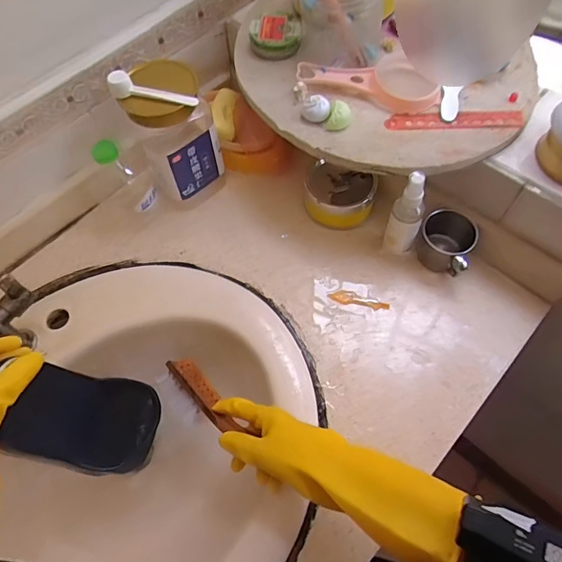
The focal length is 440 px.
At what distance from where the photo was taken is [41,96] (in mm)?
533

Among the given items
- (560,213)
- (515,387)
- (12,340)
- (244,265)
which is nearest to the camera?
(12,340)

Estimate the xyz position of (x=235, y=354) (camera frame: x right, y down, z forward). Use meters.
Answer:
(-0.056, 0.092, 0.547)

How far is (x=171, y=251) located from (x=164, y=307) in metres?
0.10

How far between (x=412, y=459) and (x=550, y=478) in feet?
2.27

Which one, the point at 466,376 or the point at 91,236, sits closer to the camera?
the point at 466,376

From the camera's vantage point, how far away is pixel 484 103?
1.749 ft

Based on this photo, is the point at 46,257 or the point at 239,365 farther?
the point at 46,257

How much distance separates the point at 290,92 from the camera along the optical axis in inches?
21.93

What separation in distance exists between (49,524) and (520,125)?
757mm

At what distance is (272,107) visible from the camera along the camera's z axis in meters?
0.55

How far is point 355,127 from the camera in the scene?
1.726ft

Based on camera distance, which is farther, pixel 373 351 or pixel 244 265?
pixel 244 265

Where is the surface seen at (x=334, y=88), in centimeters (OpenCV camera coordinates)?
(6.9, -24.7, 56.3)

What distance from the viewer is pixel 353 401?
1.701ft

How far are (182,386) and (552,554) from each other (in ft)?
1.15

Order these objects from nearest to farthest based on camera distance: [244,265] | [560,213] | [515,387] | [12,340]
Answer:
[12,340] < [560,213] < [244,265] < [515,387]

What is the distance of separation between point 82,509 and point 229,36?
708 mm

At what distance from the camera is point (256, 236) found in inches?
24.85

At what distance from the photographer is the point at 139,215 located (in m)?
0.64

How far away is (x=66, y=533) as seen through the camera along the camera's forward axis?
0.55 meters

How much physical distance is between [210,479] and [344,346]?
241 millimetres

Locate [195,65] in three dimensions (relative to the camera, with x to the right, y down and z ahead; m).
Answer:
(-0.136, -0.342, 0.694)
